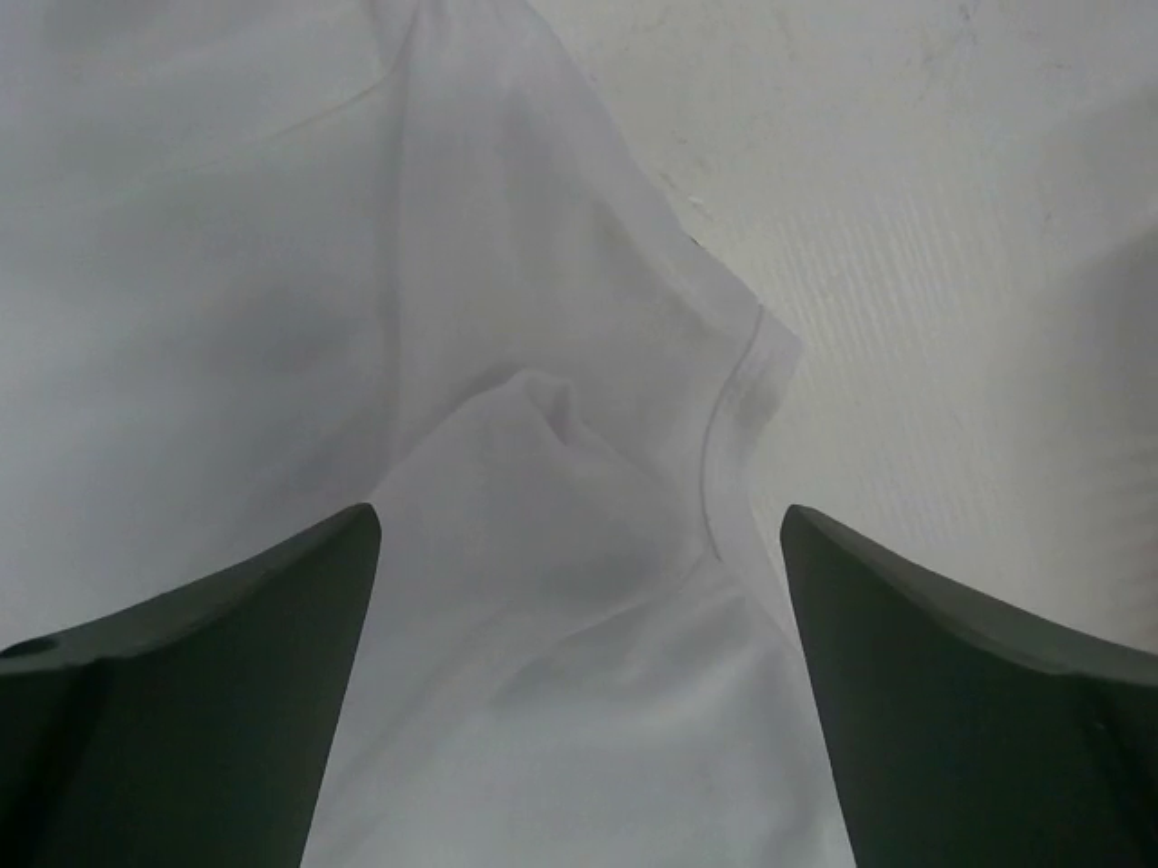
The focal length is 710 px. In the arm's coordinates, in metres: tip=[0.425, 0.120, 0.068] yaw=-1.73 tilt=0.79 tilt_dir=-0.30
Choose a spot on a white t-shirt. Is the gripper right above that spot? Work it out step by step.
White t-shirt: pixel (527, 471)
Spot straight below the gripper: (550, 485)
Gap right in the picture ≈ -0.007 m
Gap up in the picture ≈ 0.004 m
Picture right, in the arm's axes = (cos(yaw), sin(yaw)) = (cos(-1.73), sin(-1.73)) = (-0.159, -0.987)
Picture up, in the arm's axes = (-sin(yaw), cos(yaw)) = (0.987, -0.159)
Move = gap right · picture right + gap up · picture up = -0.007 · (-0.159, -0.987) + 0.004 · (0.987, -0.159) = (0.005, 0.006) m
Target = tip + move = (0.425, 0.120) + (0.005, 0.006) = (0.430, 0.126) m
Distance to move = √(0.005² + 0.006²) = 0.008 m
Lined up (within 0.02 m)? 0.008 < 0.02, so yes
